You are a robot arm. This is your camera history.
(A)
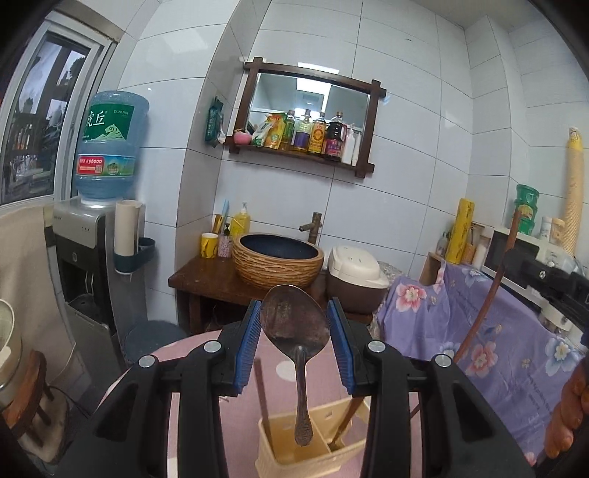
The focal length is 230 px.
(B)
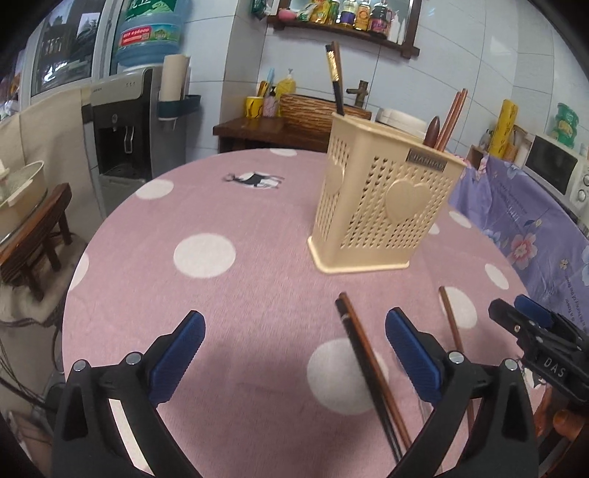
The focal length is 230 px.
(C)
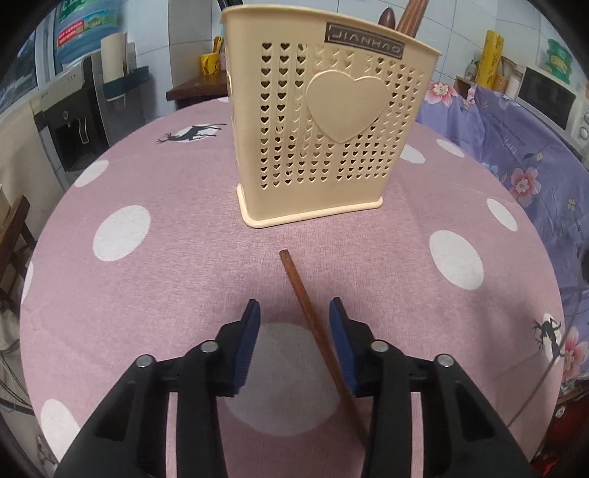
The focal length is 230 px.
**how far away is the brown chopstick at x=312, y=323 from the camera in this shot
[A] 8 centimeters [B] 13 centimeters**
[B] 13 centimeters

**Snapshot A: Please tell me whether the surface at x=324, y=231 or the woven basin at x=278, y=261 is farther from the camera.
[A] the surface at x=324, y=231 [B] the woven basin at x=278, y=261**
[A] the surface at x=324, y=231

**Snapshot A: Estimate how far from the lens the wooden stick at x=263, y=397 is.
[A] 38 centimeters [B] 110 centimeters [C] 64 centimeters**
[A] 38 centimeters

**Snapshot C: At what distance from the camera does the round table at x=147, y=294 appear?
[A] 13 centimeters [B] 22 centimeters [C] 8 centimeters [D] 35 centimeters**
[A] 13 centimeters

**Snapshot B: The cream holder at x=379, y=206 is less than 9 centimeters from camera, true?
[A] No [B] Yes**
[A] No

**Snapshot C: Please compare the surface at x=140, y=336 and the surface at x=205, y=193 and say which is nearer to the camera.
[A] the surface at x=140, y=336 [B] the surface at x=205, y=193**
[A] the surface at x=140, y=336

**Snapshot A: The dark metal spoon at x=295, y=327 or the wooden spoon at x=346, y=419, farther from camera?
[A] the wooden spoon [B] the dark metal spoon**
[A] the wooden spoon

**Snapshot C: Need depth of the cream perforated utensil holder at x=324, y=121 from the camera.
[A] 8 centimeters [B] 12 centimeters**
[B] 12 centimeters

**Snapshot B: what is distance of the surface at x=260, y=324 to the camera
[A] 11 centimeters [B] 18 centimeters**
[B] 18 centimeters

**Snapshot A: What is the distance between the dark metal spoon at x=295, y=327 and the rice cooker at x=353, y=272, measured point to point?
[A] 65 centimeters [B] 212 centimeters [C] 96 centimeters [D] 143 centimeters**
[A] 65 centimeters

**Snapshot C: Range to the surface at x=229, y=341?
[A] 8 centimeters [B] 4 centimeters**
[A] 8 centimeters

